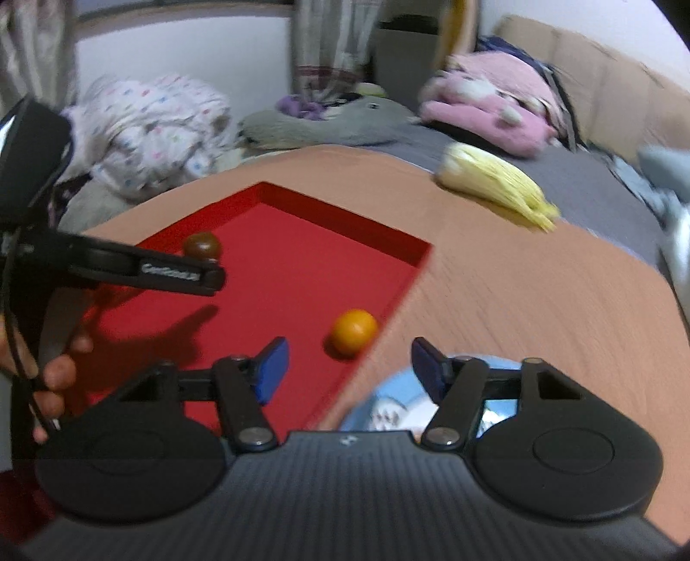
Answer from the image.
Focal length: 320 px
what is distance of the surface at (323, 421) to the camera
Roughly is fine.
About 20 centimeters

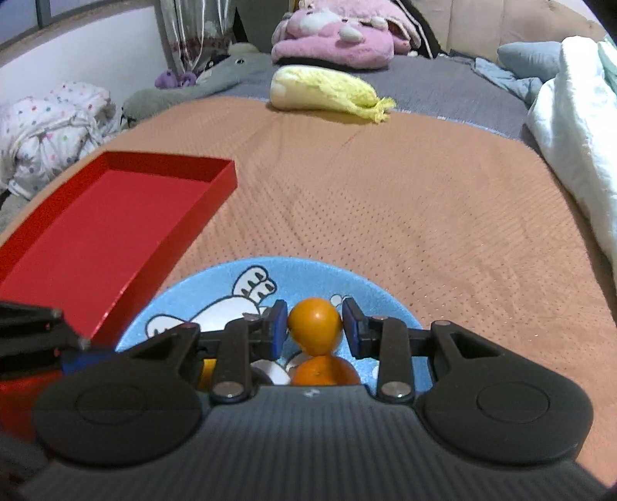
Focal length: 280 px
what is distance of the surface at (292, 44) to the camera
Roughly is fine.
About 70 centimeters

